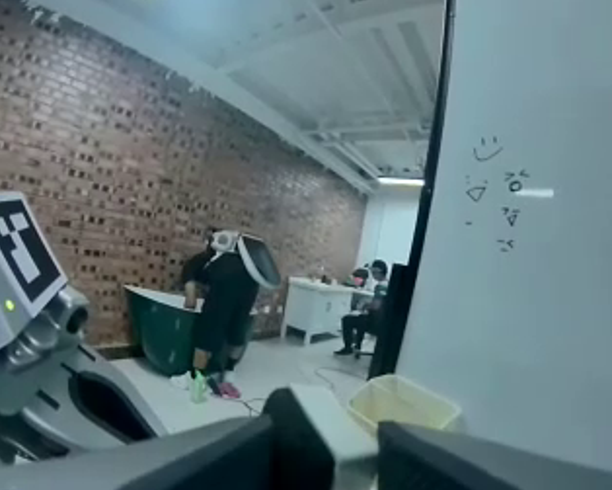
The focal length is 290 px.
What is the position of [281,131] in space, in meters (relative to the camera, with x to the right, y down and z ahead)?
(-0.281, -1.270, 3.234)

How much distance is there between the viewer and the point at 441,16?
1.437 meters

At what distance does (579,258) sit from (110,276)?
2.603m

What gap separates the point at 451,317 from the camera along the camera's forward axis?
0.350 metres

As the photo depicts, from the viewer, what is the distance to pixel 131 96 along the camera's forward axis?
2.000 m

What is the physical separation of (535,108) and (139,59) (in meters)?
2.623

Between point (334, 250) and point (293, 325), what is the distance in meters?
1.330

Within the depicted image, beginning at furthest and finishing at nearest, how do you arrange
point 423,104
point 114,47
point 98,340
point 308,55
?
point 423,104
point 308,55
point 98,340
point 114,47

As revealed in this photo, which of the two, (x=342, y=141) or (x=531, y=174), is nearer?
(x=531, y=174)

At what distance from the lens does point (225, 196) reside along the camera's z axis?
2827 mm

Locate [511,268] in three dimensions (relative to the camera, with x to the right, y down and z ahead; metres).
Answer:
(0.244, 0.024, 0.303)

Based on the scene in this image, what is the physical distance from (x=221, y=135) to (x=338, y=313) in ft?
8.298

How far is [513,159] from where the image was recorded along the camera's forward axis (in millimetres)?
321

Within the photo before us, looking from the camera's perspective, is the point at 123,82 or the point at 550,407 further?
the point at 123,82

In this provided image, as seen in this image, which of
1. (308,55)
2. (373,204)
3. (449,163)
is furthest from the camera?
(373,204)

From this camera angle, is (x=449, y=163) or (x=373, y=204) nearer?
(x=449, y=163)

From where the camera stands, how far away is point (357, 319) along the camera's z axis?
3214 mm

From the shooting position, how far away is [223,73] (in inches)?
99.89

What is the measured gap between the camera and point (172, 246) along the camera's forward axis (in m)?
2.487

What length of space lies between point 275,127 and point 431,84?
1657 mm

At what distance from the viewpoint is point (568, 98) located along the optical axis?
0.890 feet

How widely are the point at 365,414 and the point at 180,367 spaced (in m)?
2.114

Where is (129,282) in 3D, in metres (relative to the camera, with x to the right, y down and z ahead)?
(-1.439, 0.280, 2.220)
